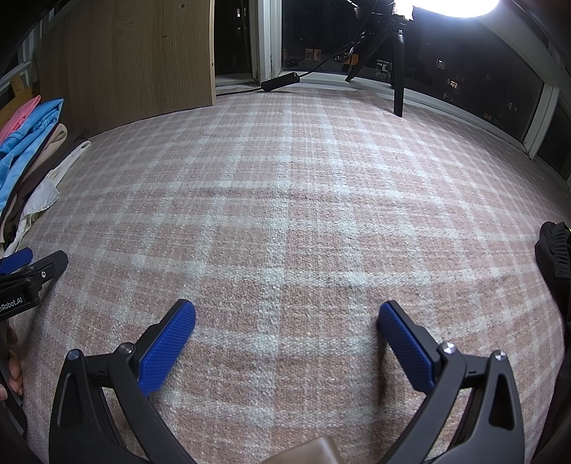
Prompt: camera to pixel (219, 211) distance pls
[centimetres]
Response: Approx. 16.4 centimetres.

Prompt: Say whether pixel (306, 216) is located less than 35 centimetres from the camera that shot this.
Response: Yes.

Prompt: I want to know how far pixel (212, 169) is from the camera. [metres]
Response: Approx. 0.198 metres.

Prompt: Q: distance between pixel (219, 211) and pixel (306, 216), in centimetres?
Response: Approx. 6.6 centimetres.

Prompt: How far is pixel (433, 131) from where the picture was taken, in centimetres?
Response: Approx. 28.3 centimetres.

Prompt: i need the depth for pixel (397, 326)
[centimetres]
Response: Approx. 8.7 centimetres.

